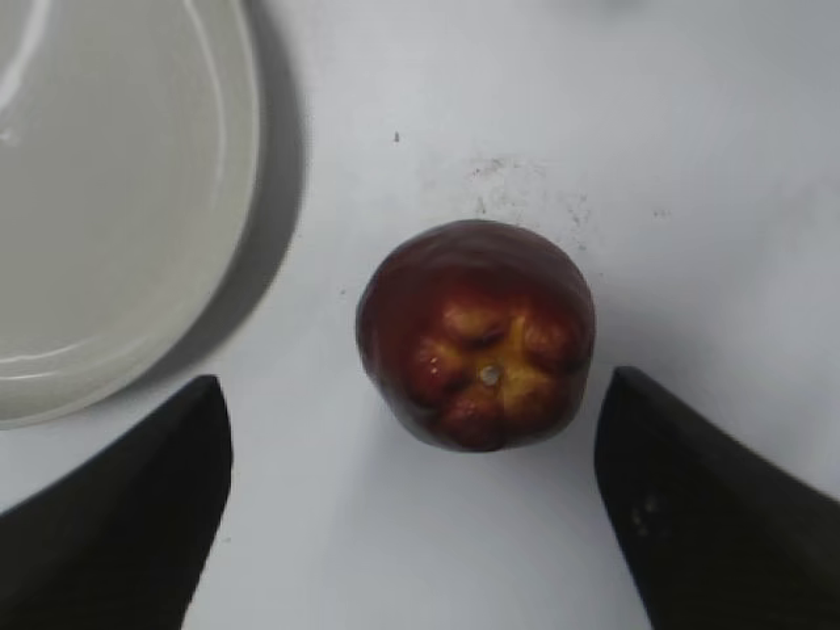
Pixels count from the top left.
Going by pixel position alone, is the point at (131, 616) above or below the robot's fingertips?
below
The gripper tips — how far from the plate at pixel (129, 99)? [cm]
10.4 cm
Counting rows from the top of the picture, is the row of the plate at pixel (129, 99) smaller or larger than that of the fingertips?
smaller
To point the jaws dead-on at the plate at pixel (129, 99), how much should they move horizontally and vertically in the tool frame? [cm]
6.7 cm left, then 5.1 cm up
